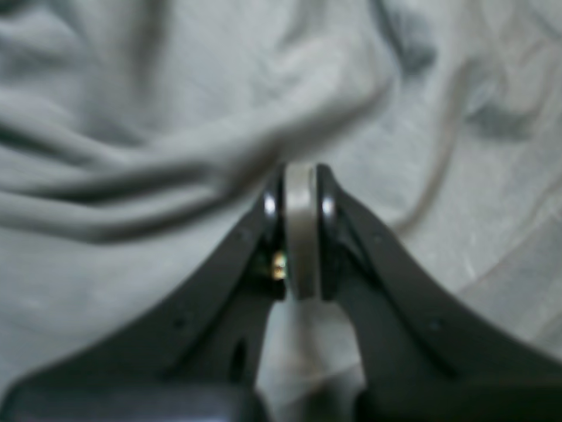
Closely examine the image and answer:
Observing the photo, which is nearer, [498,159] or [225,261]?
[225,261]

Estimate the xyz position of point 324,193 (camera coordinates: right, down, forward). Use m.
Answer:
(0.013, -0.005, 0.095)

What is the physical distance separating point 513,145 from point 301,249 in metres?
0.125

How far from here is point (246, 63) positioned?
14.9 cm

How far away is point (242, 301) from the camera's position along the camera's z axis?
0.231 ft

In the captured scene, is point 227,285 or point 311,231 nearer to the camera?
point 227,285

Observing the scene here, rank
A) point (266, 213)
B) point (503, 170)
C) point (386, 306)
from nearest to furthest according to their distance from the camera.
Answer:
point (386, 306), point (266, 213), point (503, 170)

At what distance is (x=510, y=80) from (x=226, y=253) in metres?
0.157

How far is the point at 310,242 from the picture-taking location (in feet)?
0.304

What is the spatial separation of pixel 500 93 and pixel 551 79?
0.099 feet

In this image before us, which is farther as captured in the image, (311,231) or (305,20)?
(305,20)

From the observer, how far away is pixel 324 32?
14.9 cm

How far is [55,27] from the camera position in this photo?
0.146 metres

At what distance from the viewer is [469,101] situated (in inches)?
5.67

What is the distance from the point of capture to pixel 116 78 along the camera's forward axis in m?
0.146

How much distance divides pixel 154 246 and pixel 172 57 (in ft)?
0.276

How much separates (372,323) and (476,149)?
0.378 feet

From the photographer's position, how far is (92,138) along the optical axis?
14.0cm

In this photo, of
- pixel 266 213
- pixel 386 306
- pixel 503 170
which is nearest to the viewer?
pixel 386 306

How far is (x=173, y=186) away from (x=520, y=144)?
0.160 m

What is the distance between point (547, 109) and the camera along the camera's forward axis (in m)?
0.143

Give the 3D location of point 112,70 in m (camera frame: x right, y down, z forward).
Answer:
(-0.072, -0.061, 0.146)

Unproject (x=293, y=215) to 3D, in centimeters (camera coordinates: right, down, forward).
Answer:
(0.4, 0.1, 9.1)
